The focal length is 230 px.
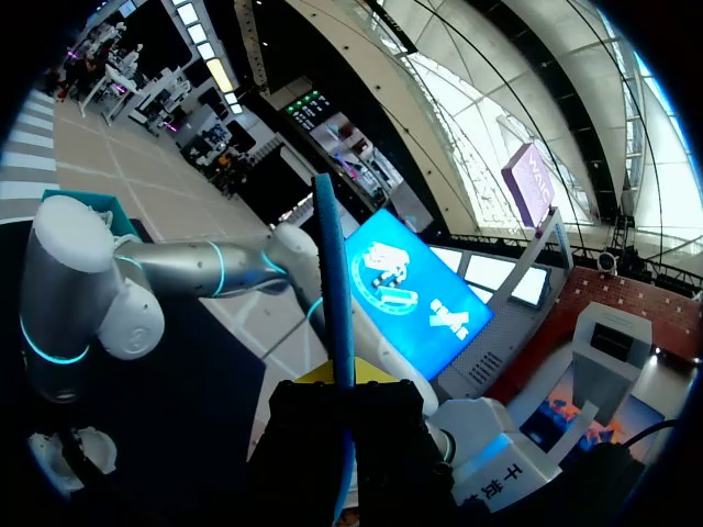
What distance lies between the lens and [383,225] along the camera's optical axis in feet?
5.02

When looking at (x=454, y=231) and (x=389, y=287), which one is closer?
(x=389, y=287)

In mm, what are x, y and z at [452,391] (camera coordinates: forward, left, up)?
(2291, -1216, -1454)

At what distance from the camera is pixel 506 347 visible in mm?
2120

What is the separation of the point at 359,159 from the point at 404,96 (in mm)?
2435

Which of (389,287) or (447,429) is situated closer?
(447,429)

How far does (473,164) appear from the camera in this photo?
186.01 inches

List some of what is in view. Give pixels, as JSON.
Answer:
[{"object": "insole", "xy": [332, 286]}]

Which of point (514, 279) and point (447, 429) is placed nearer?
point (447, 429)

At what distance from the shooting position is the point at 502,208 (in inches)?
175.87

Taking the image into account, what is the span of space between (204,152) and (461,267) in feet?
23.54

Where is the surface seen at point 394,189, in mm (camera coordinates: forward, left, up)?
(6564, -1354, 2372)

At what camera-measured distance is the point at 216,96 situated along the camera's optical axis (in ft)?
15.19

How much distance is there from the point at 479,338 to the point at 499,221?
11.580ft

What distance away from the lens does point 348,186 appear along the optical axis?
680.0cm

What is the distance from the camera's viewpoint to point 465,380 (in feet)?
7.42

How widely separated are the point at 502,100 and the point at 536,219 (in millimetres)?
4063

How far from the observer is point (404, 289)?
4.636ft
